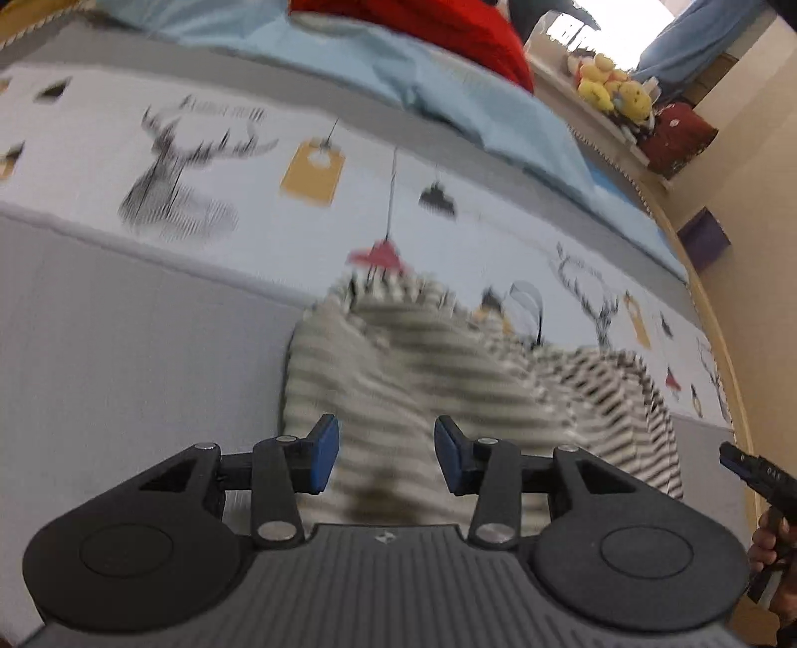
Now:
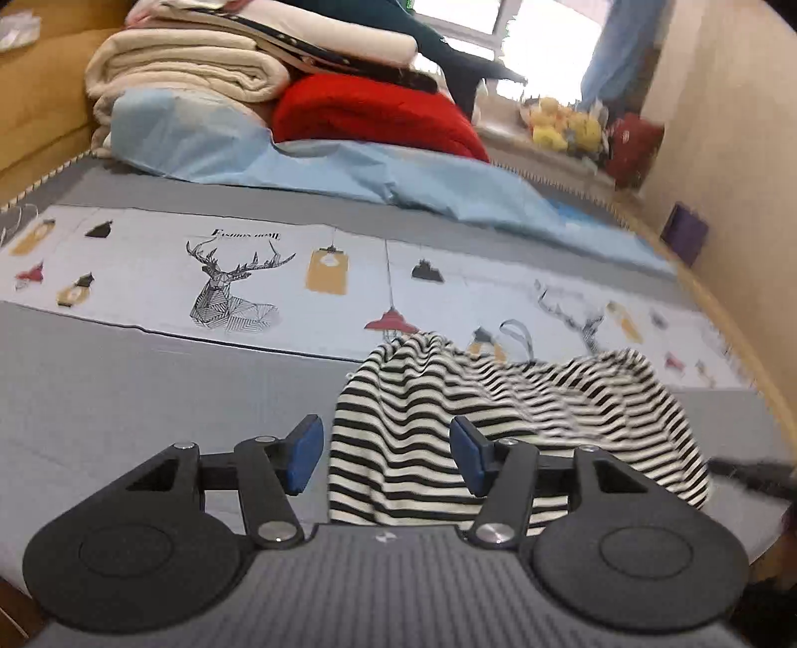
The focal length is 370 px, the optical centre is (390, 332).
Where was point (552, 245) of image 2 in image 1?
[578, 208]
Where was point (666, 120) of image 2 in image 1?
[719, 127]
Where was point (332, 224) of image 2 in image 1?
[335, 112]
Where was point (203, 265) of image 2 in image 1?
[156, 141]
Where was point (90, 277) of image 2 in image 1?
[21, 147]
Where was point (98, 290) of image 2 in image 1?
[23, 167]
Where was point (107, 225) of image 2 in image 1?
[64, 83]
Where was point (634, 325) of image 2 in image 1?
[643, 326]
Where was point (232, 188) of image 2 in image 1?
[224, 56]
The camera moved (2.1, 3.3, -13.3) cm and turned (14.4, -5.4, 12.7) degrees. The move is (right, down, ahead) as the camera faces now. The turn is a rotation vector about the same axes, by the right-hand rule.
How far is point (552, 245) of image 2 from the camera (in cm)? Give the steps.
Match in image 1: (578, 208)
Lens distortion: too large to triangulate
Depth ≈ 87.6 cm
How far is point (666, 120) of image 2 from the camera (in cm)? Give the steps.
Match in image 1: (719, 127)
Lens distortion: too large to triangulate
Depth ≈ 112.5 cm
